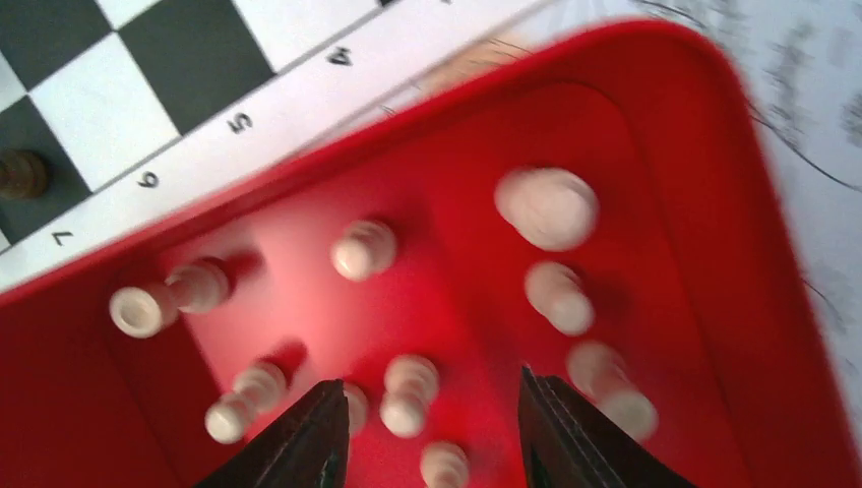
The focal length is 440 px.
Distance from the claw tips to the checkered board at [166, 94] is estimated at 4.9 inches.
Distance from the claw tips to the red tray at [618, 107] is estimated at 3.7 inches.
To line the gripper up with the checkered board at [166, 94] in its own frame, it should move 3.4 inches to the left and 2.2 inches up.
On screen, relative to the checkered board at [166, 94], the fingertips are lower.
